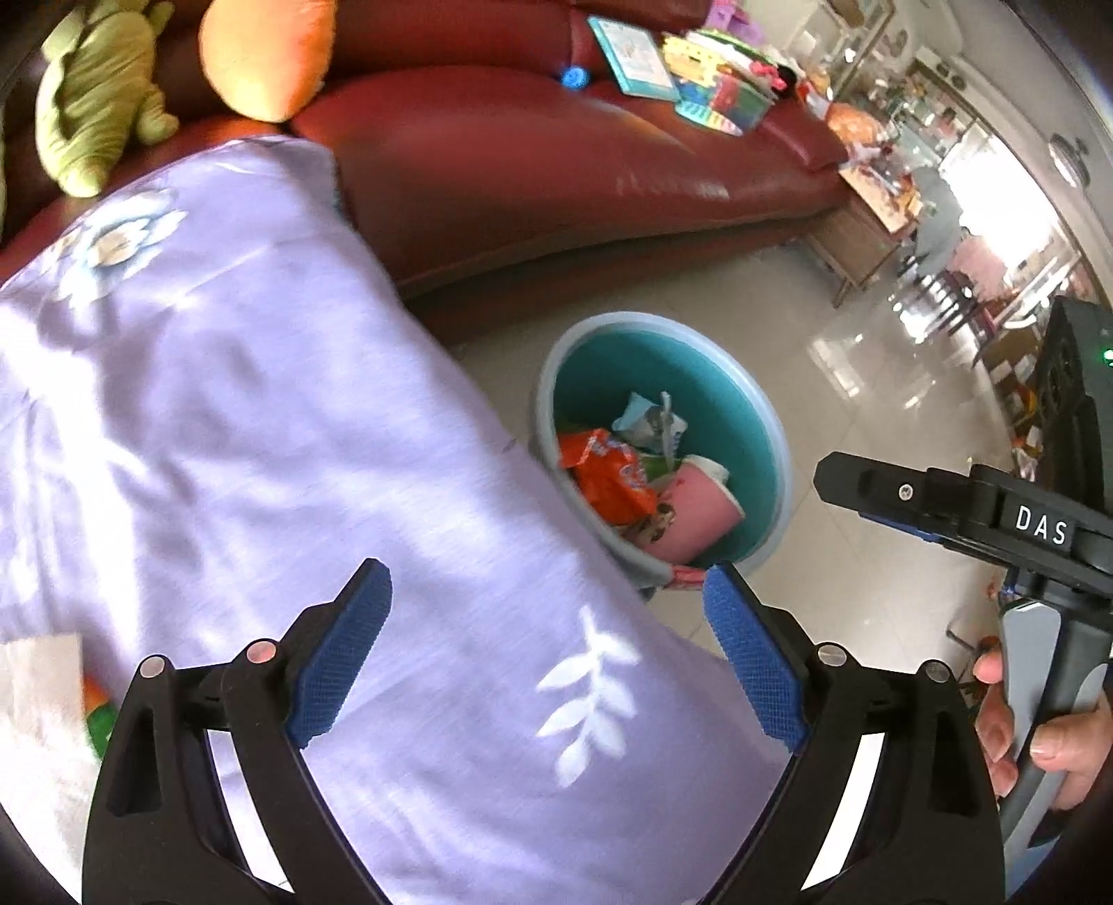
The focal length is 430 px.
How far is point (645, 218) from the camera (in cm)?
59.6
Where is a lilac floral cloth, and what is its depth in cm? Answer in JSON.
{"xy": [229, 416], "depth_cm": 15.9}
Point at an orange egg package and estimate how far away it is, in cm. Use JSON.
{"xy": [609, 473], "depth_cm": 28.2}
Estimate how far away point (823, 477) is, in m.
0.131
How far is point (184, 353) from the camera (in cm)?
16.2
